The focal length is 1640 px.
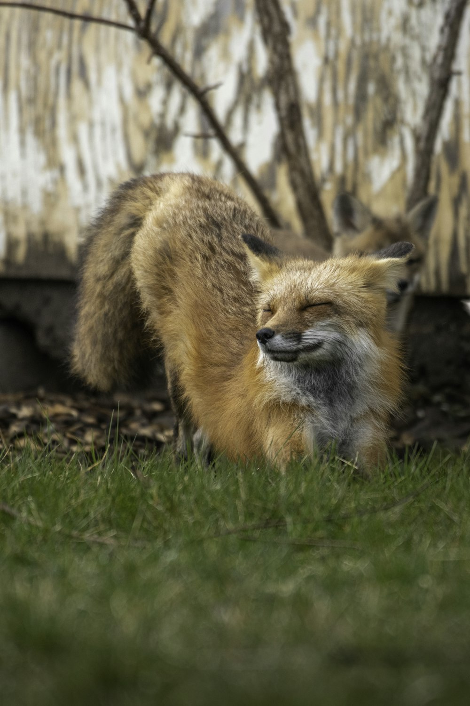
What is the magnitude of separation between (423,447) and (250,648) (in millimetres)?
9192

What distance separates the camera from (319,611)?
13.8 ft

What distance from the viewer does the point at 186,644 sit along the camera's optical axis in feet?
12.5

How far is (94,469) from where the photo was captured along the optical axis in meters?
8.37

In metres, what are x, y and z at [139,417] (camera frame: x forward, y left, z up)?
(13.84, 0.81, -0.54)

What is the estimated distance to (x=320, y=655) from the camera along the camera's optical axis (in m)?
3.70

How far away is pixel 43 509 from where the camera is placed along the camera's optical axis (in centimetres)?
620

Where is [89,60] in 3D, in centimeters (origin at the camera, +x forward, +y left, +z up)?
(1518, 135, 271)

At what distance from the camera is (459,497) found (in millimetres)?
6887

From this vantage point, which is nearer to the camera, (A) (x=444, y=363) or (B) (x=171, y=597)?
(B) (x=171, y=597)

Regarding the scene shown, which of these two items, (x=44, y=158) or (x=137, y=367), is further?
(x=44, y=158)

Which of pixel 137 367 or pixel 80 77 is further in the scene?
pixel 80 77

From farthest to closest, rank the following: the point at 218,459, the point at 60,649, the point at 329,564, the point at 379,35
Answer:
the point at 379,35
the point at 218,459
the point at 329,564
the point at 60,649

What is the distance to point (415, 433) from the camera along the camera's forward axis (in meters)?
13.7

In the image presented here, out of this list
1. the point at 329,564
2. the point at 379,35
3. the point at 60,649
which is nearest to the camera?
the point at 60,649

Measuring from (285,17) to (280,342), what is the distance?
6534 mm

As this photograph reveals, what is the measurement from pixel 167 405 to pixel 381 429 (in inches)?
256

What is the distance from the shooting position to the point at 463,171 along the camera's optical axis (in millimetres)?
14664

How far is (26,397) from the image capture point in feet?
46.2

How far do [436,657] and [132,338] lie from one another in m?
7.01

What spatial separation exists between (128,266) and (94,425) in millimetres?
2589

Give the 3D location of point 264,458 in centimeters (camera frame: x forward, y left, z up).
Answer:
(844, -15, -54)

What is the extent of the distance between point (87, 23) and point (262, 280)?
679 centimetres
